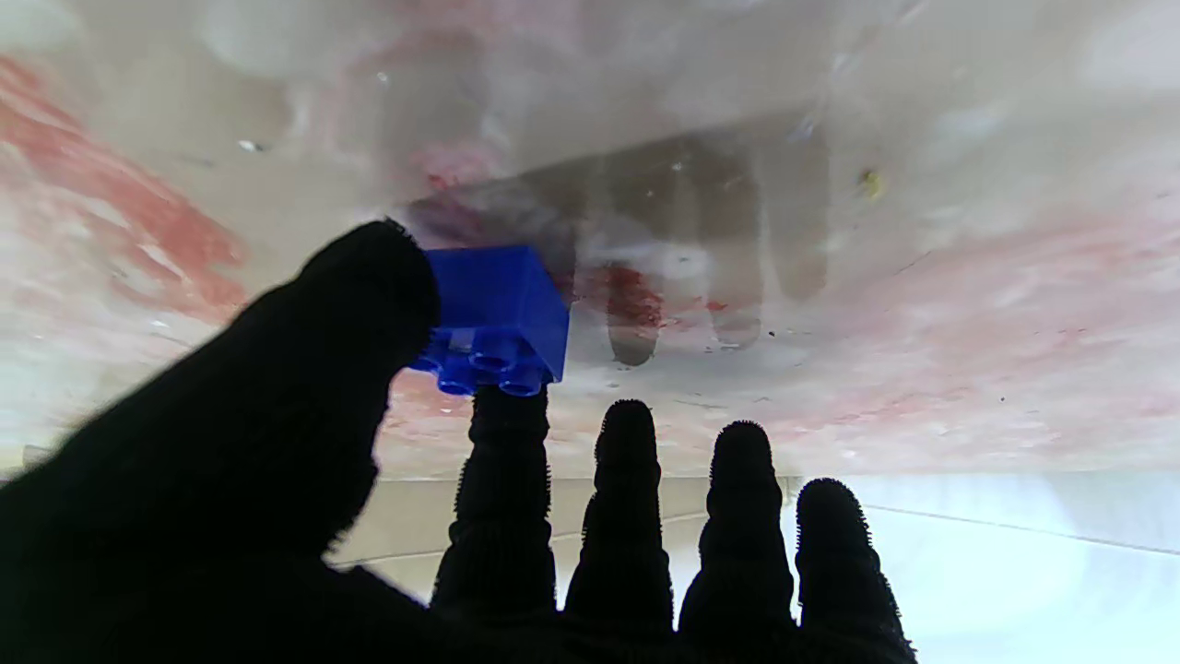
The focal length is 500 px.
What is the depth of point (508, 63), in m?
0.07
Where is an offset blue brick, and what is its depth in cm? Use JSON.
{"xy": [498, 339], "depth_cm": 10.7}
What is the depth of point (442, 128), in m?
0.08
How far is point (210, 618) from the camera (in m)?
0.04
